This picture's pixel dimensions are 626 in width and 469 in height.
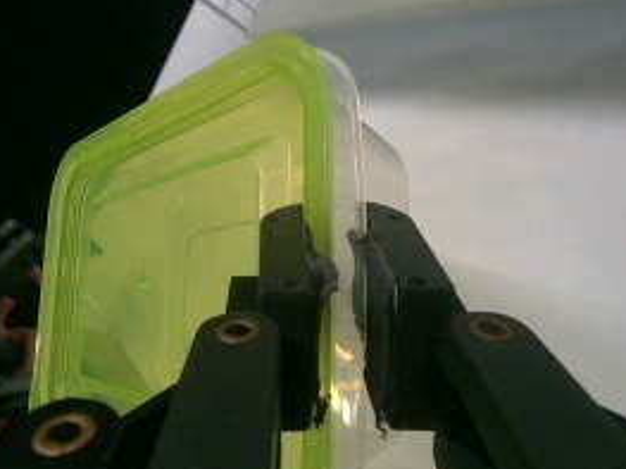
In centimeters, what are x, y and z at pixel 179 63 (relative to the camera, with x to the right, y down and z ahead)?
(-13.5, -17.4, 51.4)

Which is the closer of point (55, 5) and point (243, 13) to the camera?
point (243, 13)

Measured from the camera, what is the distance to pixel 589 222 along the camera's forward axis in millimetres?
169

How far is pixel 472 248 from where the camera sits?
0.649 ft

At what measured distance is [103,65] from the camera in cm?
102.5

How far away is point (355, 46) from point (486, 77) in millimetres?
101

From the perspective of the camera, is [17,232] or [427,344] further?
[17,232]

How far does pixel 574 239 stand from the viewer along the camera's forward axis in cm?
17.1

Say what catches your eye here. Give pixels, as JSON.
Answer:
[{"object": "green lid", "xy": [177, 246]}]

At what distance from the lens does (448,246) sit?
20.5cm

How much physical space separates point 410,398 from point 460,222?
136 millimetres

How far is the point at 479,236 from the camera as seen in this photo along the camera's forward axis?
0.20 metres

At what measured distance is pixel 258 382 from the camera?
0.203 feet

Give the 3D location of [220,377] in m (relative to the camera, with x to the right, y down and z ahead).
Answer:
(-0.011, 0.017, 0.063)

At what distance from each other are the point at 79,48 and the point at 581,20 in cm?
102.8

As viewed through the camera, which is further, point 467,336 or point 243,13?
point 243,13

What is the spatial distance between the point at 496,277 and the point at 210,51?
367 millimetres

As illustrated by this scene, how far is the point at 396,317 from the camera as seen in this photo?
79 mm
